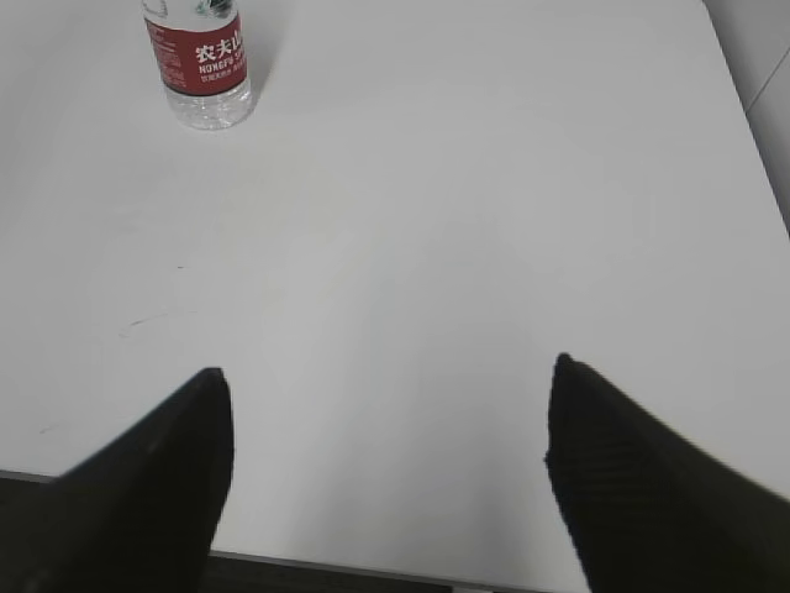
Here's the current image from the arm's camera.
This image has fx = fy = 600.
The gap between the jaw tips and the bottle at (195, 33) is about 14 inches.
